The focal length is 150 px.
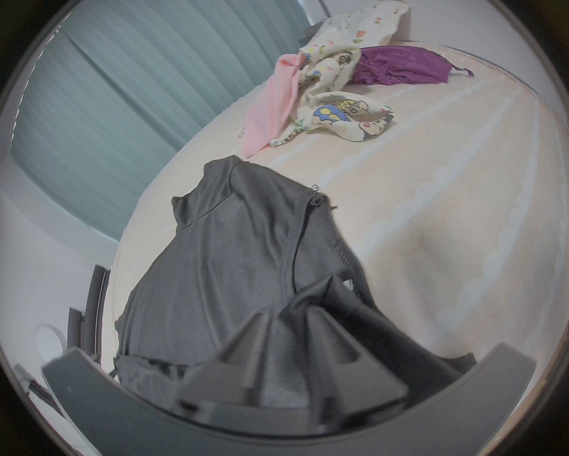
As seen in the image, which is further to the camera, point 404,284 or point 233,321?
point 233,321

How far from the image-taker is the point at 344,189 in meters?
0.135

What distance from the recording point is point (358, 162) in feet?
0.465

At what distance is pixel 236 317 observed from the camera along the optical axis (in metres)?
0.119

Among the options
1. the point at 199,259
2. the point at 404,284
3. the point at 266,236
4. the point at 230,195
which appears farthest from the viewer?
the point at 230,195

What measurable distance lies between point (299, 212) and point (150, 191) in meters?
1.123

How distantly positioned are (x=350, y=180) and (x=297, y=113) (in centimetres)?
13.8

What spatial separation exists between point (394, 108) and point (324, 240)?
0.725 ft

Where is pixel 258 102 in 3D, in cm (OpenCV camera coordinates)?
(-4.3, -21.4, 21.6)

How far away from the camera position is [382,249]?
0.098 m

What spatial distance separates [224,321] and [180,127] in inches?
63.32

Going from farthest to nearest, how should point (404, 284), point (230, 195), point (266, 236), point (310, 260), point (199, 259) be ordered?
point (230, 195)
point (199, 259)
point (266, 236)
point (310, 260)
point (404, 284)

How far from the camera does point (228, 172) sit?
0.673 feet

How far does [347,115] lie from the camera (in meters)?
0.157

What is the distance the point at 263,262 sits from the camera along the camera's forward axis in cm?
13.3

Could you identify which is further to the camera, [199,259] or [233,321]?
[199,259]

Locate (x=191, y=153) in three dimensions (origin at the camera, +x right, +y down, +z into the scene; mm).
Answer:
(-414, -334, 577)

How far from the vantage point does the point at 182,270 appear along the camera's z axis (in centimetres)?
18.8

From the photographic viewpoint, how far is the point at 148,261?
0.279m

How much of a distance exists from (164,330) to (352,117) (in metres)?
0.381

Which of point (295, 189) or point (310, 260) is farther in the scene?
point (295, 189)

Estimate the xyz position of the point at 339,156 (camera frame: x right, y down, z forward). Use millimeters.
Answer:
(62, -80, 156)

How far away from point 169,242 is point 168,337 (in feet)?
0.577
